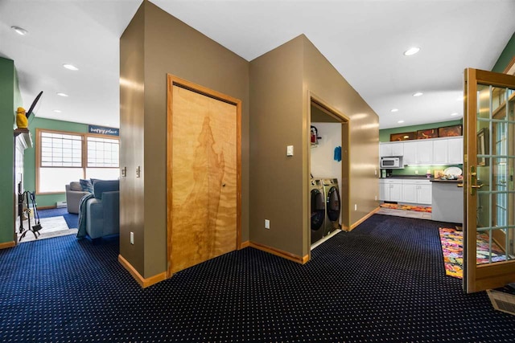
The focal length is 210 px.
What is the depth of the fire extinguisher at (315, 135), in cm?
403.7
